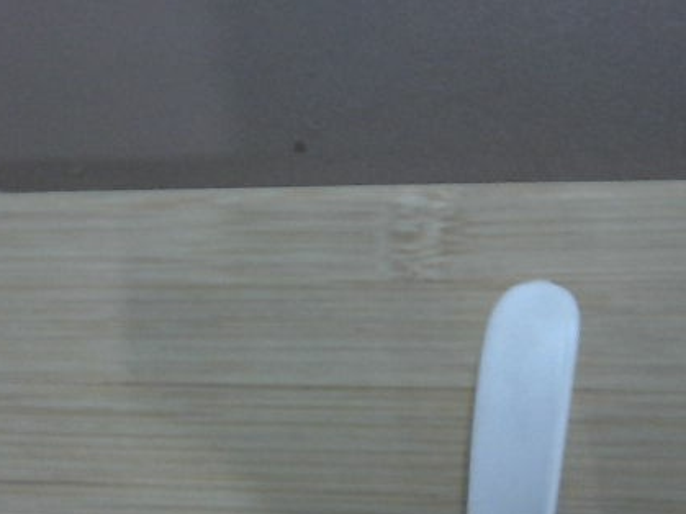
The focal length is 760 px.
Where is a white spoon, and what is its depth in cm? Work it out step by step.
Position in the image: (528, 365)
Opposite edges: (472, 437), (561, 448)
Span in pixels = √((561 - 472)² + (448 - 437)²) = 90 px
Real span ≈ 1.7 cm
Depth = focal length · real span / span in pixels = 760 · 1.7 / 90 = 14.4 cm
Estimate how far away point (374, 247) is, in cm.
14.8
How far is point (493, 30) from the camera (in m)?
0.159
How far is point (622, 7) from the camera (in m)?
0.157
